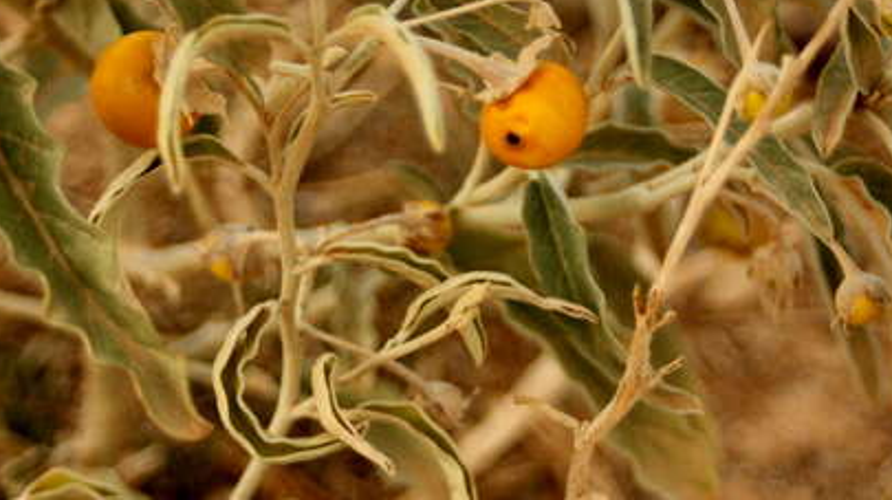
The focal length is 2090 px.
the round fruit @ [128, 89] estimated length ... 1.2 centimetres
camera-to-green leaf @ [49, 214] distance ... 22.9 centimetres
